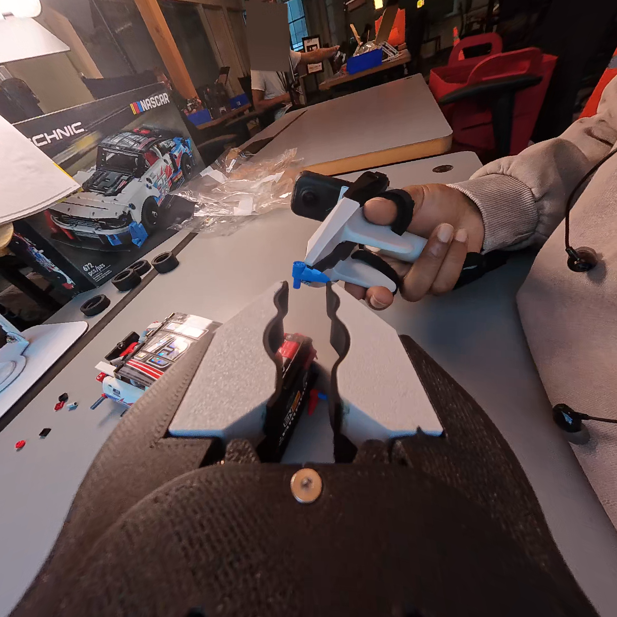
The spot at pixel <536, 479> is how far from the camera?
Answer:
About 157 millimeters from the camera.
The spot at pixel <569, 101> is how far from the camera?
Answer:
About 740 millimeters from the camera.
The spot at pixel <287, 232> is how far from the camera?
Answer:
About 485 millimeters from the camera.
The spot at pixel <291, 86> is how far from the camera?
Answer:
About 2711 millimeters from the camera.
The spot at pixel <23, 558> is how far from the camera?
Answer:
About 197 millimeters from the camera.
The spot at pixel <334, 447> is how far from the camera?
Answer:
About 197 millimeters from the camera.
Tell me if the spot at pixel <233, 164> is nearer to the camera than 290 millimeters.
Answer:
no
